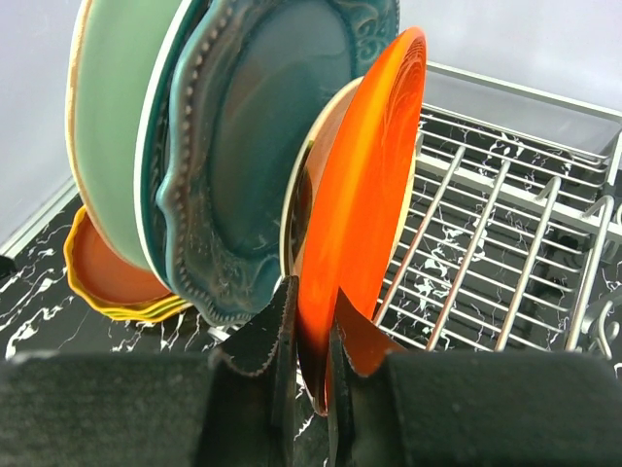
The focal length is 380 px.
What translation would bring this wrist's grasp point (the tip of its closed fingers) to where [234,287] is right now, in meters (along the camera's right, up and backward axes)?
(-0.038, -0.005, -0.038)

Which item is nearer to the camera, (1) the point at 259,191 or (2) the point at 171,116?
(2) the point at 171,116

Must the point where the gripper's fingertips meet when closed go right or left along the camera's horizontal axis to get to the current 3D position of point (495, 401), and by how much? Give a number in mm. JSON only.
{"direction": "right", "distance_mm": 17}

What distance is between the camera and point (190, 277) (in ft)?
0.481

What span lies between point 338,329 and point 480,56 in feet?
1.640

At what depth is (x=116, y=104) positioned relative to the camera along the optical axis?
0.134m

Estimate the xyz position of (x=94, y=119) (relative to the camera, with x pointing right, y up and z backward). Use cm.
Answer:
(-7.9, 4.2, -13.5)

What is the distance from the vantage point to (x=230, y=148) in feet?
0.506

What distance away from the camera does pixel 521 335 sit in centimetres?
41.0

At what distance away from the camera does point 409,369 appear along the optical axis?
0.033 m

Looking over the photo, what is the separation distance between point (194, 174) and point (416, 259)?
0.374m

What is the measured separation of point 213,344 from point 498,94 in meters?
0.479

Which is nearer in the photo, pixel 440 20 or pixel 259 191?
pixel 259 191

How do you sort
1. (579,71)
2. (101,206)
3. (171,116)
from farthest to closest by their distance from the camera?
(579,71)
(101,206)
(171,116)

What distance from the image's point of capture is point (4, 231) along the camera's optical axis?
1.754 feet

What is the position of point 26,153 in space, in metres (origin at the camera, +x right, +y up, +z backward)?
(-0.424, 0.124, -0.554)

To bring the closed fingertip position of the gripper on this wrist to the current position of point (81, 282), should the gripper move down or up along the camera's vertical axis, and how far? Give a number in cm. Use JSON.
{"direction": "down", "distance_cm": 3.0}

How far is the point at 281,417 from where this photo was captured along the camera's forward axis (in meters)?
0.068

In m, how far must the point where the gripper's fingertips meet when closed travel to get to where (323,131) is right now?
0.073

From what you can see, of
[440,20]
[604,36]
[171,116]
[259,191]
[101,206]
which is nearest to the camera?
[171,116]

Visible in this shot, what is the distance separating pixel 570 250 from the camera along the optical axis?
17.46 inches

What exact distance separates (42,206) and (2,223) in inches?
2.34

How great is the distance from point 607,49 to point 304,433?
1.669 feet

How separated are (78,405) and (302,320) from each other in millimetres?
79

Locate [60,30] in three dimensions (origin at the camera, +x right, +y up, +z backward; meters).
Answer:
(-0.352, 0.286, -0.521)

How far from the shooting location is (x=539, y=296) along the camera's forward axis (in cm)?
42.8
